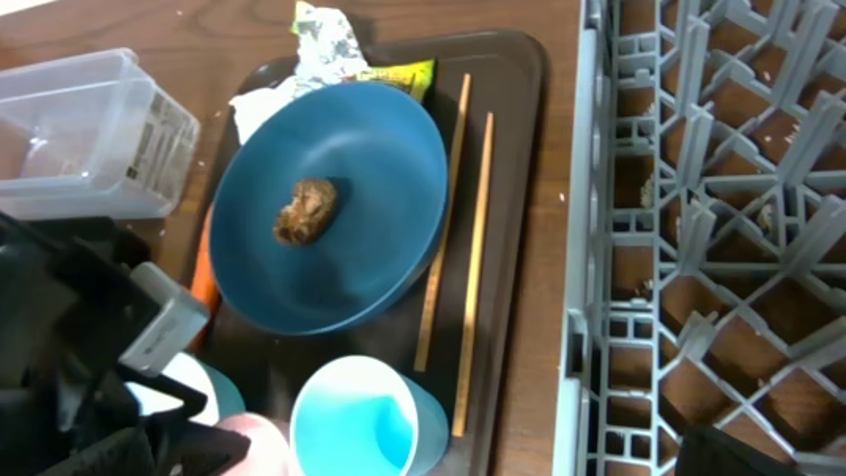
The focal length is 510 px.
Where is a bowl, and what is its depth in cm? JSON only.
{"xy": [353, 134], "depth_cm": 42.1}
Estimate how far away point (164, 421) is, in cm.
25.0
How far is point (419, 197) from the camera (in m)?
0.39
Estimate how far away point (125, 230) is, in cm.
48.4
